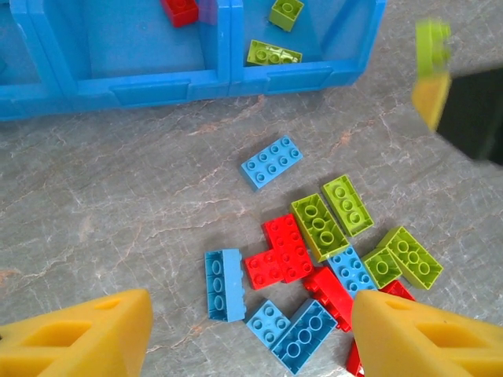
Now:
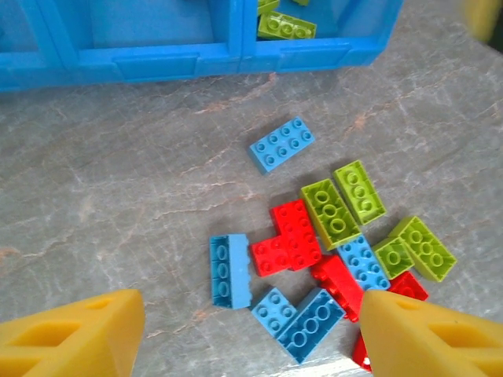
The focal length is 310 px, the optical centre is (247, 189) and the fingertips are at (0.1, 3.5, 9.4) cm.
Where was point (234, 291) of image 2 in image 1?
[229, 305]
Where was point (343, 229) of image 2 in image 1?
[332, 241]
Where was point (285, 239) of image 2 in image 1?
[277, 253]
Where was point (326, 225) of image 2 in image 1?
[316, 237]
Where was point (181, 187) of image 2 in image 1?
[176, 205]
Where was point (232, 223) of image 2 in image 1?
[226, 238]
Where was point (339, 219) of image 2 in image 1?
[328, 232]
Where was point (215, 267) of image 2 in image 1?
[210, 281]
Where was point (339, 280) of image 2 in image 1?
[330, 290]
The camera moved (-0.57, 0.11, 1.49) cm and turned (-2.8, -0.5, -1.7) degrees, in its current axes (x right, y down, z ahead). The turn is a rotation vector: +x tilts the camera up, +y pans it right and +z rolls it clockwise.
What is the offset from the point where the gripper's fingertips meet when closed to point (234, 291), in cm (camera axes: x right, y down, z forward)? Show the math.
Match in image 1: (229, 305)
Lens distortion: small
Without the rotation = (229, 305) rotated by (2.8, 0.5, 1.7) degrees = (229, 287)
Disparity in x = 229 - 234 = -5 px, too small to triangulate
Depth by eye ~ 26.3 cm
Right of the camera = (x - centre x) * depth / focal length = (234 - 247) * 26.3 / 310 = -1.1 cm
Down from the camera = (y - centre y) * depth / focal length = (291 - 189) * 26.3 / 310 = 8.7 cm
Offset = (right, down, depth) - fingertips = (-1.1, 8.7, 26.3) - (0.1, 3.5, 9.4) = (-1.2, 5.2, 16.9) cm
Is that point where the fingertips would close? no
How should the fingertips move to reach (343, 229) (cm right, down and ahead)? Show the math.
Match in image 1: (332, 241)
Lens distortion: small
Without the rotation = (332, 241) rotated by (2.8, 0.5, 1.7) degrees = (333, 228)
Disparity in x = 333 - 343 = -10 px
Pixels from centre = 333 - 247 = 86 px
Depth = (focal length * move right - pixels from centre * move ahead) / disparity = (310 * (-0.57) - 86 * 1.49) / (-10) = (-176.7 - 128.14) / (-10) = -304.84 / (-10) = 30.5 cm
Right of the camera = (x - centre x) * depth / focal length = (343 - 247) * 30.5 / 310 = 9.4 cm
Down from the camera = (y - centre y) * depth / focal length = (229 - 189) * 30.5 / 310 = 3.9 cm
Offset = (right, down, depth) - fingertips = (9.4, 3.9, 30.5) - (0.1, 3.5, 9.4) = (9.3, 0.4, 21.1) cm
Is that point where the fingertips would close? no
